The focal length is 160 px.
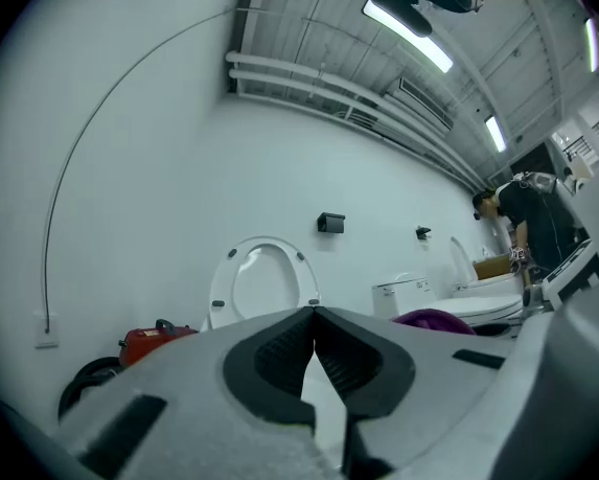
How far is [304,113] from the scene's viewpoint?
5.011 feet

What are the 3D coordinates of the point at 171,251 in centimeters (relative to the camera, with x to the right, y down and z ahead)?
(-71.6, 7.3, 76.6)

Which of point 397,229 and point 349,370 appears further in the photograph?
point 397,229

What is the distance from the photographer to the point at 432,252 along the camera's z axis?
1390 mm

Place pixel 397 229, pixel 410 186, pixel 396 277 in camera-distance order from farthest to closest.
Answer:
pixel 410 186 > pixel 397 229 > pixel 396 277

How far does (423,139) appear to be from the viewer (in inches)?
66.87

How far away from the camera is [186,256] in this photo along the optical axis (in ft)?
2.580

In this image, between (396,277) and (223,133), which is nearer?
(396,277)

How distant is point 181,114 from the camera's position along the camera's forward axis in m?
0.716

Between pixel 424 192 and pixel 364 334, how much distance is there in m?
2.443

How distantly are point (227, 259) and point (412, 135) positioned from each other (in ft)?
8.822

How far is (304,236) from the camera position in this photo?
1032 millimetres

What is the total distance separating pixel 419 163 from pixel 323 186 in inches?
82.08

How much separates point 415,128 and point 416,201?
3.808 feet

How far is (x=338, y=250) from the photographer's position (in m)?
1.074

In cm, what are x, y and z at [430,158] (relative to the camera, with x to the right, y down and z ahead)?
(236.1, -146.8, 210.7)

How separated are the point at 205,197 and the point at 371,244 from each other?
124.0 centimetres

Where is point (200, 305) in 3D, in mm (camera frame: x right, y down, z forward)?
(-520, 347, 734)

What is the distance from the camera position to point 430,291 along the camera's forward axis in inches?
30.64

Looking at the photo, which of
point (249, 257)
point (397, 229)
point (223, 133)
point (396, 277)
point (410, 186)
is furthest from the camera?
point (410, 186)

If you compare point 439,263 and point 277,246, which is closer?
point 277,246

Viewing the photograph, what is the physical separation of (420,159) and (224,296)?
10.508 feet

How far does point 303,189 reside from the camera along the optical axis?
114.3 cm
